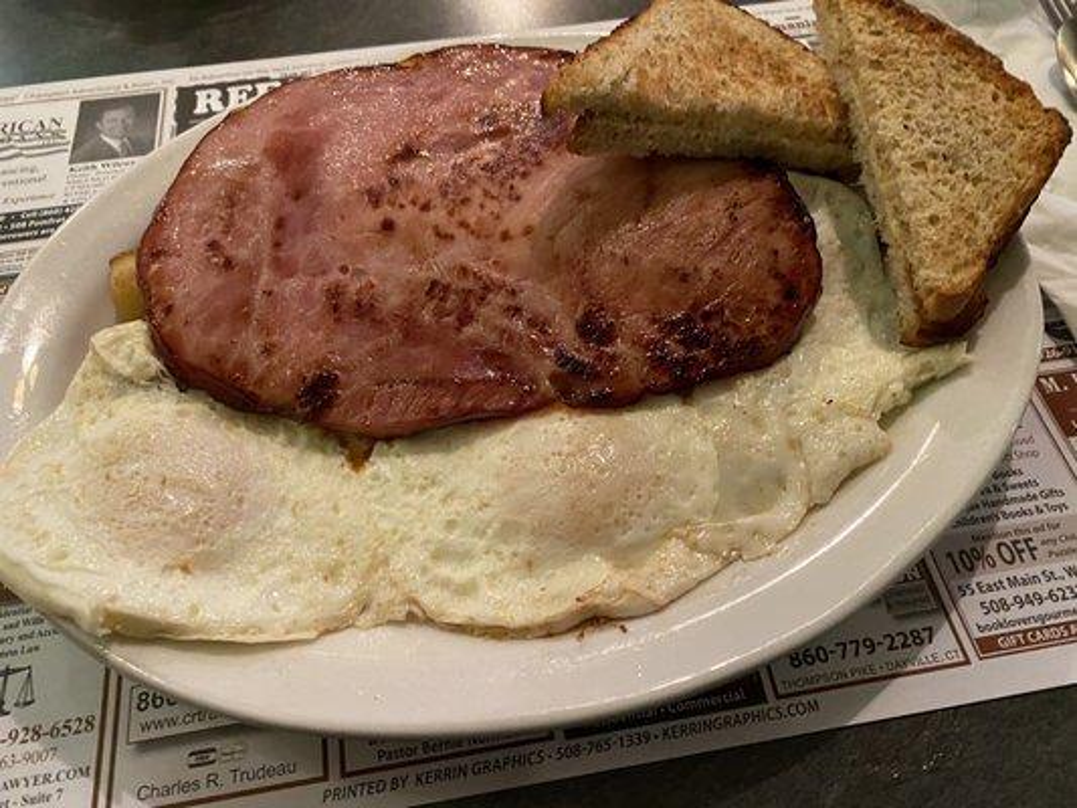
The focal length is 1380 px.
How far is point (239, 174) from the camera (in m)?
0.391
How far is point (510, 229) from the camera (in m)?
0.379
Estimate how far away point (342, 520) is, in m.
0.354
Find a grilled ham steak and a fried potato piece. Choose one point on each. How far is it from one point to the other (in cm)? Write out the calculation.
Grilled ham steak: at (459, 257), depth ≈ 37.7 cm
Fried potato piece: at (126, 287), depth ≈ 39.4 cm
Gap in the image plane ≈ 9.6 cm
Depth gap = 39.4 - 37.7 = 1.7 cm
Distance = sqrt(gap in the image plane^2 + depth gap^2) = sqrt(9.6^2 + 1.7^2) = 9.7 cm
